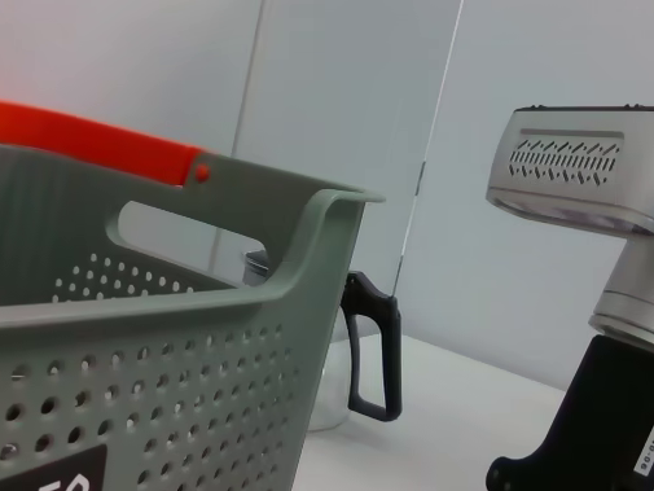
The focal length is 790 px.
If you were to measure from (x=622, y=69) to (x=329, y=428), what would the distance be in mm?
512

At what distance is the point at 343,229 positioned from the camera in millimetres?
309

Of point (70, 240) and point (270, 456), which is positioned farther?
point (70, 240)

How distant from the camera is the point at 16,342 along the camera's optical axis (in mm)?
188

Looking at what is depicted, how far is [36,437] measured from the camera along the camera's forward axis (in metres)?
0.203

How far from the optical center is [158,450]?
247mm

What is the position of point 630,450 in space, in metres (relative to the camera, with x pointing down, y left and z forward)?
(0.078, -0.115, 0.306)

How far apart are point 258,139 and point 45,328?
18.75 inches

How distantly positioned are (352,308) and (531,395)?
336 mm

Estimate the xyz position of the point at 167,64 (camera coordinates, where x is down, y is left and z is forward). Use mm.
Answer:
(-127, 111, 549)

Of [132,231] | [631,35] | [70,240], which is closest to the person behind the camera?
[70,240]

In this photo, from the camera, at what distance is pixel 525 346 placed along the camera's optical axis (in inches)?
35.63

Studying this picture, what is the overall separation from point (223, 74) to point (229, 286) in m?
0.248

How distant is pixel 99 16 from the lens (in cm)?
49.2

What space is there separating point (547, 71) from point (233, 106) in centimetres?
42.4

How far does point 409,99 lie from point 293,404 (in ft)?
1.990

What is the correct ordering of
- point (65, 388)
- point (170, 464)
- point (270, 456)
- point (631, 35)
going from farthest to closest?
point (631, 35) > point (270, 456) > point (170, 464) > point (65, 388)

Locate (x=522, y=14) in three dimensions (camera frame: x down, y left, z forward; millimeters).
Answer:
(-261, -220, 894)

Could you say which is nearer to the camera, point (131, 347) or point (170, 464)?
point (131, 347)

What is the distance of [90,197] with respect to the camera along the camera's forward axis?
0.448 m

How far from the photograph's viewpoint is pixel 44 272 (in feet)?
1.495

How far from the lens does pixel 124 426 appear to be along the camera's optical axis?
23.0cm

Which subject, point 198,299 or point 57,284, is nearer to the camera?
point 198,299
